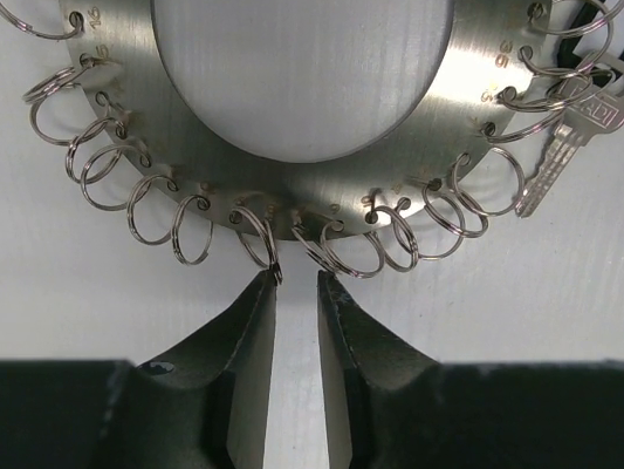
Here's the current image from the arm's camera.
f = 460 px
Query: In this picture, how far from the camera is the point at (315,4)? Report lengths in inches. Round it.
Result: It's 5 in away.
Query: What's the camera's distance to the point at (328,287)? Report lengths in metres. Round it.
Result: I'd say 0.12 m.
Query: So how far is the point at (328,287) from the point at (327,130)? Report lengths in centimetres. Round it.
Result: ~5 cm
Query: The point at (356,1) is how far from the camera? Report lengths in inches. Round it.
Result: 5 in, roughly.
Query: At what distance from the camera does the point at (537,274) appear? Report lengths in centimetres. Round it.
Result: 16 cm or so.
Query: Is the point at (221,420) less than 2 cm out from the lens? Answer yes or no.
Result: No.
